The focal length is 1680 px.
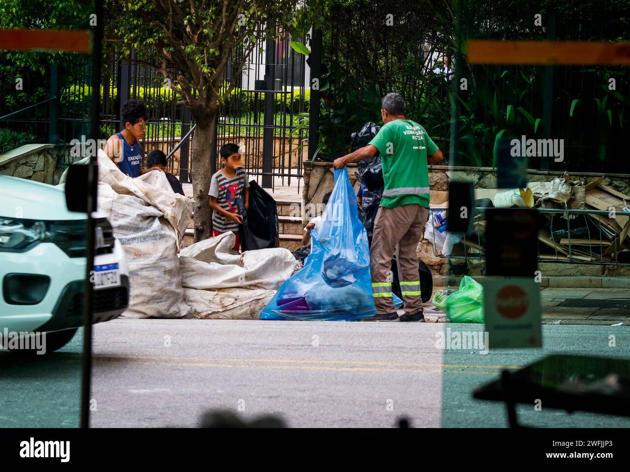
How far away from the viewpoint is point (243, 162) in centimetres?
3244

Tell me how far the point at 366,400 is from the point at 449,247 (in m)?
4.27

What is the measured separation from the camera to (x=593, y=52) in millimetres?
4519

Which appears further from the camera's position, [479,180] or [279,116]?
[279,116]

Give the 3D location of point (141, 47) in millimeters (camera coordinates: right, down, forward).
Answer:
(-1955, -2119, 18892)

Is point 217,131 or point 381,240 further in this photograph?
point 217,131

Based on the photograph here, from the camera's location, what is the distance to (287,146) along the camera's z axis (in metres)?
34.5

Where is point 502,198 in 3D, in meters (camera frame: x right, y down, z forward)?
(0.51, -0.10, 4.57)

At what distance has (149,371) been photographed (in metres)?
10.6

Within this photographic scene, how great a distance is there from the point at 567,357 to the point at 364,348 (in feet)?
25.2

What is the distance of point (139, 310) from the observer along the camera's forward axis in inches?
564

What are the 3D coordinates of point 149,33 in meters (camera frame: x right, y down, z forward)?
(-1.86, -2.27, 18.85)

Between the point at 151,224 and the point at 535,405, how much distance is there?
996 centimetres

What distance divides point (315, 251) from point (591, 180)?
966 cm

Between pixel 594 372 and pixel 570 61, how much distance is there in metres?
0.84

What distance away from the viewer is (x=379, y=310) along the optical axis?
48.7ft

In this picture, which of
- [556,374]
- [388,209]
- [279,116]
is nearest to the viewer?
[556,374]

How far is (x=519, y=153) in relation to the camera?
461 cm

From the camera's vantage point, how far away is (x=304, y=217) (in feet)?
68.2

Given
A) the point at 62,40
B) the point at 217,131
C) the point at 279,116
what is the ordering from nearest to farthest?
the point at 62,40, the point at 217,131, the point at 279,116

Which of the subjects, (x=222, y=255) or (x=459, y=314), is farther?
(x=222, y=255)

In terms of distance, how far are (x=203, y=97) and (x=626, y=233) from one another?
1434 cm

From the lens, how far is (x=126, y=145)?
611 inches
